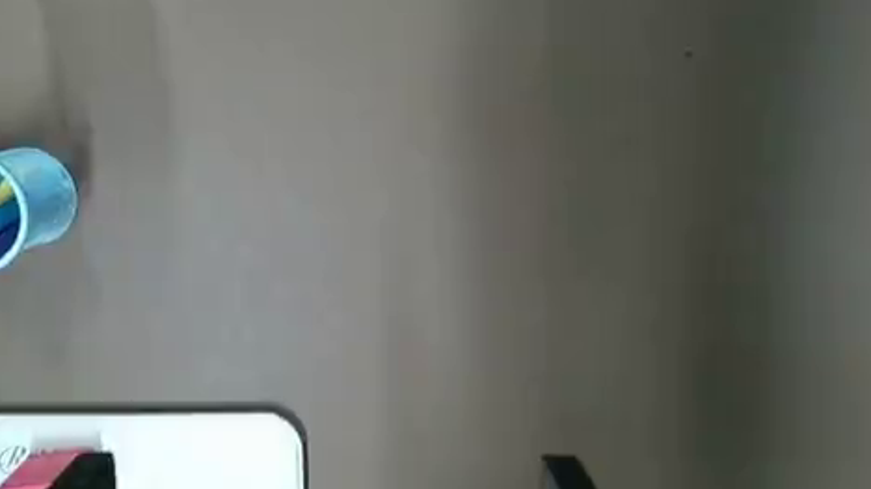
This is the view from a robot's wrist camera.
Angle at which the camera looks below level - 79 deg
